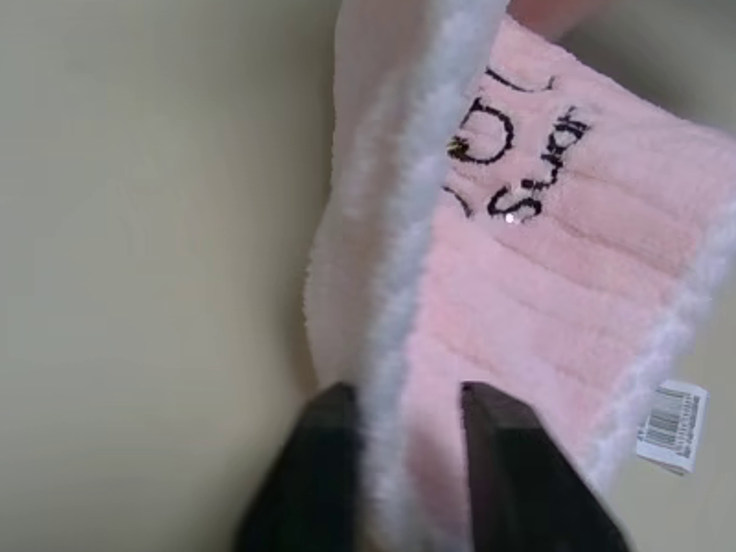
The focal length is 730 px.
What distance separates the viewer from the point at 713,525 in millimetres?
145

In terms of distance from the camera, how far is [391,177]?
0.365ft

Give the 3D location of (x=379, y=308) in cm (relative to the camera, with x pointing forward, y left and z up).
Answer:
(11.9, -0.2, -0.5)

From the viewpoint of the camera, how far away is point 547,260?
0.157 metres

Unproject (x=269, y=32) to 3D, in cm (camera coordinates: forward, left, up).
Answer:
(24.3, 3.2, 7.9)

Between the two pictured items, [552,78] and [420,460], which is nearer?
[420,460]

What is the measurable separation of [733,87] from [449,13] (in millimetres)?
229

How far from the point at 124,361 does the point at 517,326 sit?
0.079m

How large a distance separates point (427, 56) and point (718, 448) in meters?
0.111

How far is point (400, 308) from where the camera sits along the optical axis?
11.9cm

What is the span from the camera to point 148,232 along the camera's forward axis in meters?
0.170

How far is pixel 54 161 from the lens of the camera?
0.590ft

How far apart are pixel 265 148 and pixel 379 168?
0.094 metres

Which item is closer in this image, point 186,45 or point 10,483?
point 10,483

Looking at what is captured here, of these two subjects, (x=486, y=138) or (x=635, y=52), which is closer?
(x=486, y=138)

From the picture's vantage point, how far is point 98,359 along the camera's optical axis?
14.2 cm

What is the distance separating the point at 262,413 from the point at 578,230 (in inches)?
3.05

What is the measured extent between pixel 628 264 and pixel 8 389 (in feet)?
0.413

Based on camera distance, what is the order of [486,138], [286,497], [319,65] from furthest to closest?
1. [319,65]
2. [486,138]
3. [286,497]

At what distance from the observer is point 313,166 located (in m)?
0.199

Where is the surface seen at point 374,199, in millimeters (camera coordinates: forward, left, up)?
(115, -1, 12)

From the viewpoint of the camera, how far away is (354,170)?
11.9cm

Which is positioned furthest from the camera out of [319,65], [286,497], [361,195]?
[319,65]
